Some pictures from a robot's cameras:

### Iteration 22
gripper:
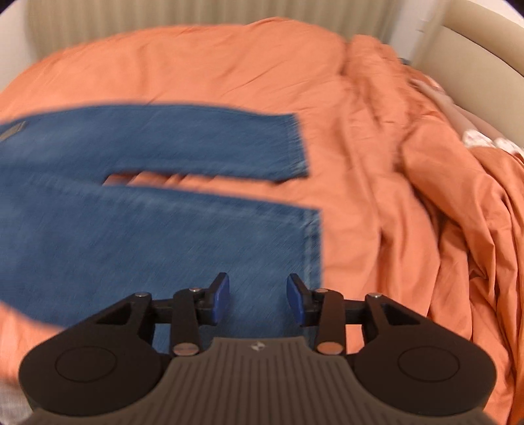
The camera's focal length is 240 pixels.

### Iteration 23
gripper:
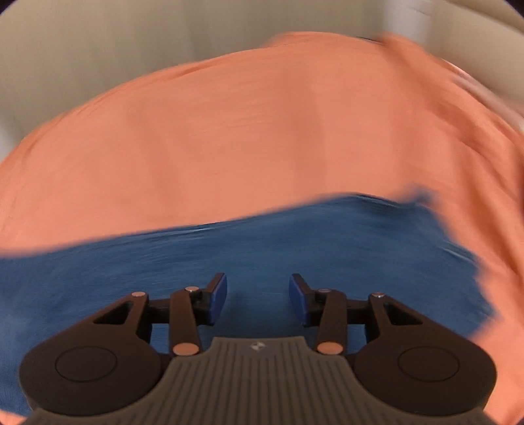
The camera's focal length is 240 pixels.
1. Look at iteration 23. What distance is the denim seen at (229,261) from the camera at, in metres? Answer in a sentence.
The denim seen at (229,261) lies at roughly 0.229 meters from the camera.
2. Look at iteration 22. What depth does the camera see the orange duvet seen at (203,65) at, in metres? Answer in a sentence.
By my estimate, the orange duvet seen at (203,65) is 0.513 meters from the camera.
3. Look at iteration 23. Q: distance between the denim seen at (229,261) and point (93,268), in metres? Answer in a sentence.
From the denim seen at (229,261) to point (93,268) it is 0.168 meters.
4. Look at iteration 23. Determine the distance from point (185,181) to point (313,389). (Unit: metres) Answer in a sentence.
The distance separating point (185,181) and point (313,389) is roughly 0.305 meters.
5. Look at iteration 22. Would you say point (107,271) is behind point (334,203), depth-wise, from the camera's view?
No.
